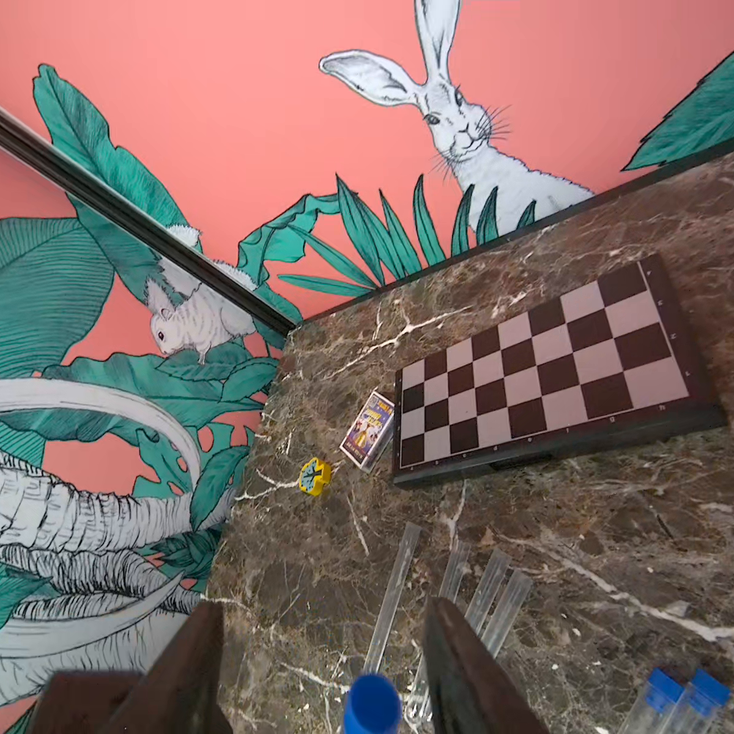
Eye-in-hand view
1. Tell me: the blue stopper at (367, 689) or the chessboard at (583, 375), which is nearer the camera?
the blue stopper
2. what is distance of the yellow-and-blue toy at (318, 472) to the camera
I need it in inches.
~23.4 in
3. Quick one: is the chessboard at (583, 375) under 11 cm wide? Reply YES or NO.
NO
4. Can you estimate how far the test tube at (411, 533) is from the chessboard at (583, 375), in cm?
~22.1 cm
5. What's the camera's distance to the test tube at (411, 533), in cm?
~44.1 cm
